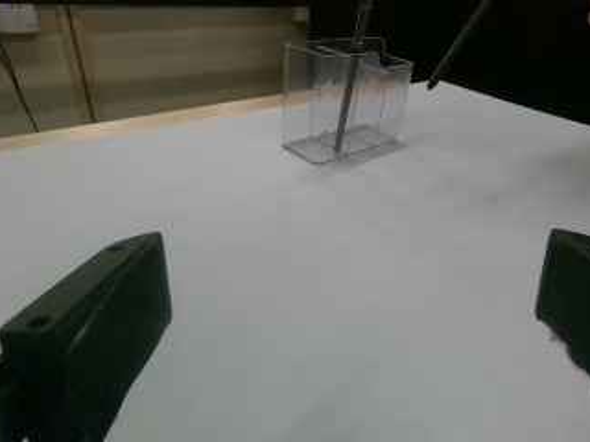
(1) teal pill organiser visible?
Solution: no
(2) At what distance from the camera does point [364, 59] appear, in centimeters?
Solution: 35.1
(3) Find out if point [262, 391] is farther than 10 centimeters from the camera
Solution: yes
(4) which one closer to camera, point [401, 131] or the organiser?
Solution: organiser
